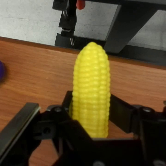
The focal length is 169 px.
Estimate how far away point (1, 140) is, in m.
0.086
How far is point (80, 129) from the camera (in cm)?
9.5
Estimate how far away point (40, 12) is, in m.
1.047
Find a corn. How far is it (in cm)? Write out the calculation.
Pixel: (91, 90)
Endpoints: (72, 88), (110, 91)
Size in pixels = √((110 - 72)² + (91 - 88)²) = 38 px
Physical size ≈ 3.3 cm
Depth = focal length · physical size / size in pixels = 169 · 3.3 / 38 = 14.7 cm
